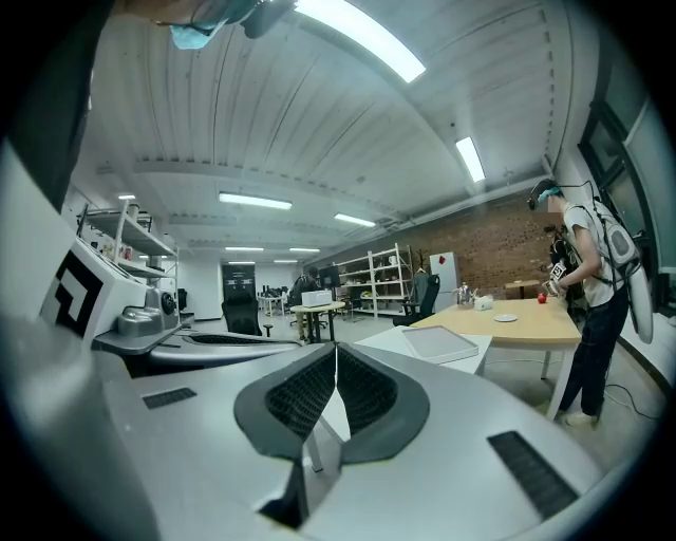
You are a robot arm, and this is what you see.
### Is the distance from the camera to the spot at pixel <448, 163> greater than the distance to the spot at pixel <482, 275>?
Options: Yes | No
No

### Is the distance from the camera to the spot at pixel <417, 288> greater than the distance to the spot at pixel <388, 262>?
Options: Yes | No
No

### Is the distance from the camera to the spot at pixel <364, 153> greater than the distance to the spot at pixel <450, 225>?
Options: Yes | No
No

### How far off is the spot at pixel <364, 153> from the spot at pixel <448, 163>?
Options: 74 centimeters | 292 centimeters | 578 centimeters | 147 centimeters
147 centimeters

### What distance separates the spot at pixel <225, 183> from the camera?
Options: 421 centimeters | 215 centimeters
215 centimeters

### What is the direct line distance between the spot at pixel <417, 288> and the spot at pixel <450, 225>?
Options: 176 centimeters | 357 centimeters
176 centimeters

### So how far is the spot at pixel <225, 183> from the spot at pixel <482, 275>?
Options: 529 centimeters | 332 centimeters | 844 centimeters
529 centimeters

